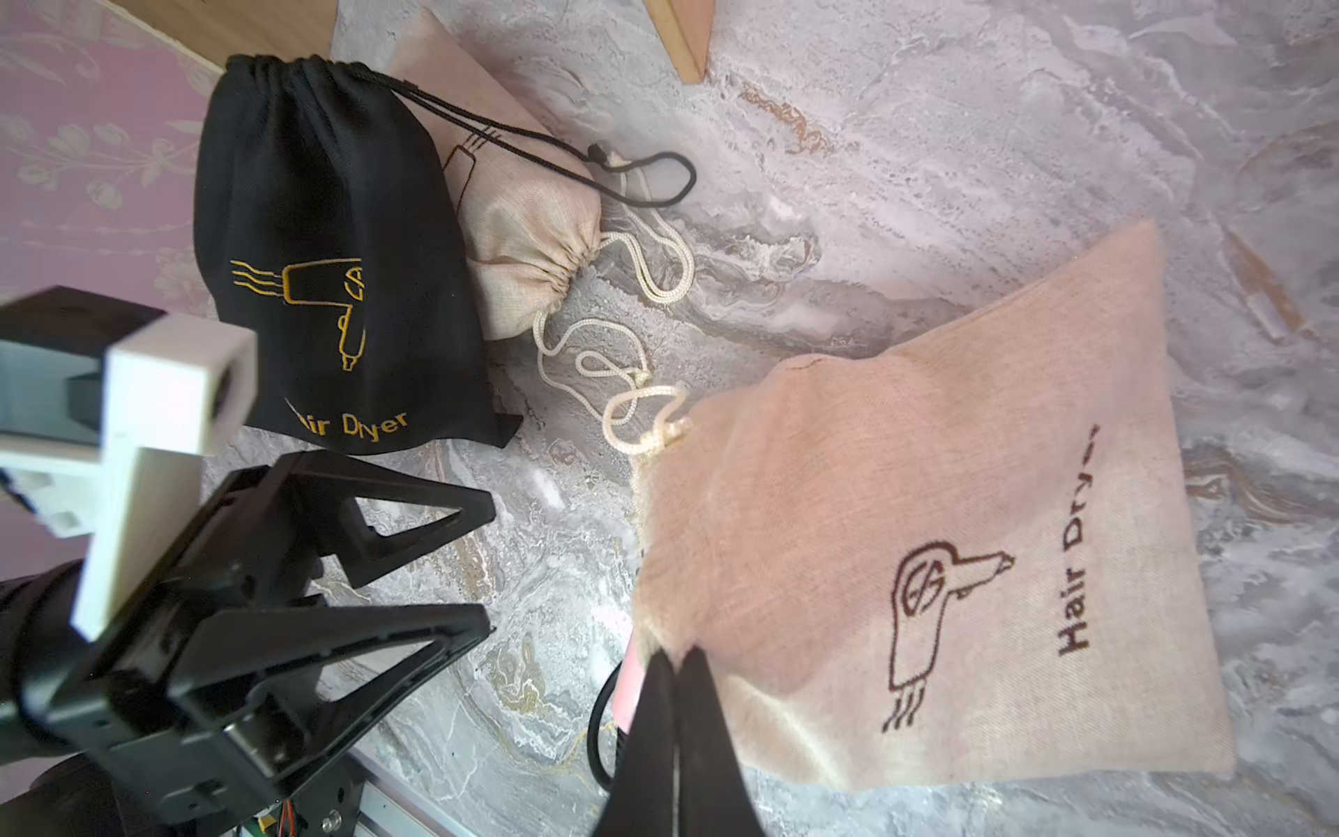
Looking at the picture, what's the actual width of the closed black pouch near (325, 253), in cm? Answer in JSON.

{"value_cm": 14}

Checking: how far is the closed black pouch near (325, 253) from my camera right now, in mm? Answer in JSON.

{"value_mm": 260}

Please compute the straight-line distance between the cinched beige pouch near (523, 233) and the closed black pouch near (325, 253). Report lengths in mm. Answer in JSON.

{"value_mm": 107}

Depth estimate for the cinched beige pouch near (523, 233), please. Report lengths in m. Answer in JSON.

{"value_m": 0.28}

